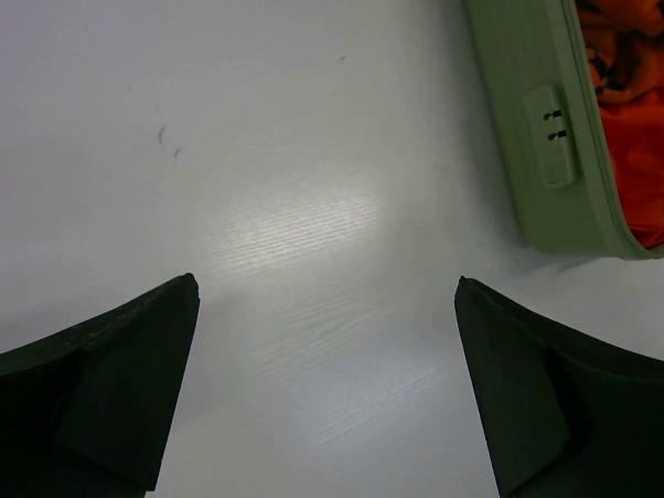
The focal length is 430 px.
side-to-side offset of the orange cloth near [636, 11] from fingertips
23.1 centimeters to the right

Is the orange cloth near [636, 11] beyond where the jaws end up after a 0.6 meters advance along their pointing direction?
no

